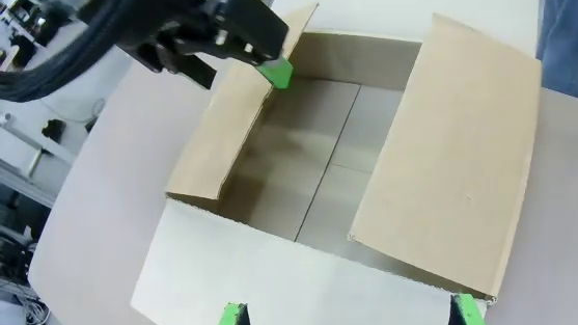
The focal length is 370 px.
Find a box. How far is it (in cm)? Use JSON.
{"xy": [437, 216], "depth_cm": 27.3}
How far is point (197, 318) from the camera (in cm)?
32.9
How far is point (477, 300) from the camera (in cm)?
26.5
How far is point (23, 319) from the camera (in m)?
1.44
